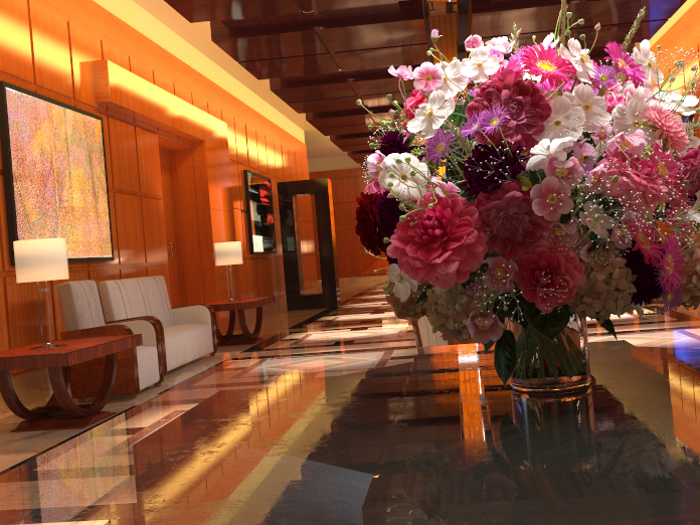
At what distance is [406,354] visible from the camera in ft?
7.37

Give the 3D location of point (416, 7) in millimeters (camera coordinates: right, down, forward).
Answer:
(667, -2540, 8853)

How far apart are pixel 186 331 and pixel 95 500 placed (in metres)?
8.04

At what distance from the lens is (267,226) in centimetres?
1659

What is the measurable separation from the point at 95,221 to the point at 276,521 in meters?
8.16

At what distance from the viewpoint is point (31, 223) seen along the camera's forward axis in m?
7.39

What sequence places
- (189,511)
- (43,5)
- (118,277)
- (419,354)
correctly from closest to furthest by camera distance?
(189,511) → (419,354) → (43,5) → (118,277)

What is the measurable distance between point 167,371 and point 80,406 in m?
2.63

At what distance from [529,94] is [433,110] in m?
0.15

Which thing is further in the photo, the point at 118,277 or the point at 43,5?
the point at 118,277

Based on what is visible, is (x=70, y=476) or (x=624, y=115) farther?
(x=624, y=115)

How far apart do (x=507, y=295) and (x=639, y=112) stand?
37 cm

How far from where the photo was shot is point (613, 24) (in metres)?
9.72

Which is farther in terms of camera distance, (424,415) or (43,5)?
(43,5)

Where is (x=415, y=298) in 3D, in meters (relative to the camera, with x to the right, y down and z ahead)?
(0.12, 0.07, 1.66)

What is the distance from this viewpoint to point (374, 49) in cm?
1004

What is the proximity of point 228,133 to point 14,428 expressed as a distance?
8928mm

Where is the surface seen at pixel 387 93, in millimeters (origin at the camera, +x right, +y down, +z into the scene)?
(548, -2456, 12898)

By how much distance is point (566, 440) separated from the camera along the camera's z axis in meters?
1.16

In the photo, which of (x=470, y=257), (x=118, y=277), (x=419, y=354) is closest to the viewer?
(x=470, y=257)

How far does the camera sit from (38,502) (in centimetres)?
107

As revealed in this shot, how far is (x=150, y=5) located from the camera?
35.4 feet

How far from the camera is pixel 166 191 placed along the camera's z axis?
12.3 metres
